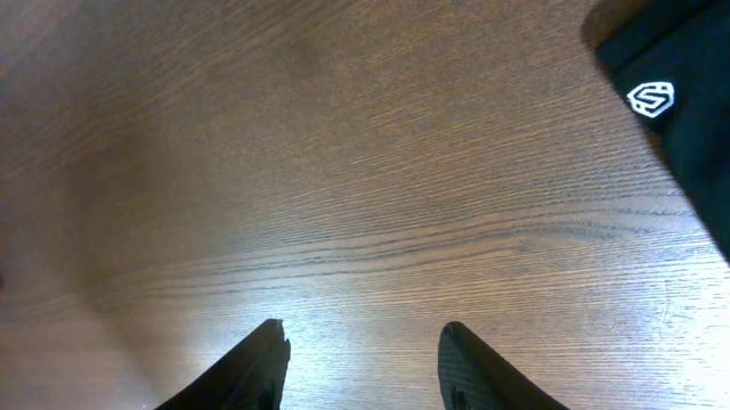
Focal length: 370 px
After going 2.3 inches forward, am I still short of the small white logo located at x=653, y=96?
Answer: Yes.
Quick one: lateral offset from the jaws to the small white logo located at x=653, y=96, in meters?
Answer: Right 0.132 meters.
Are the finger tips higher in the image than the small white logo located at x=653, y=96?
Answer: No.
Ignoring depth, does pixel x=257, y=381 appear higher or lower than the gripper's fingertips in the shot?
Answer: Lower.
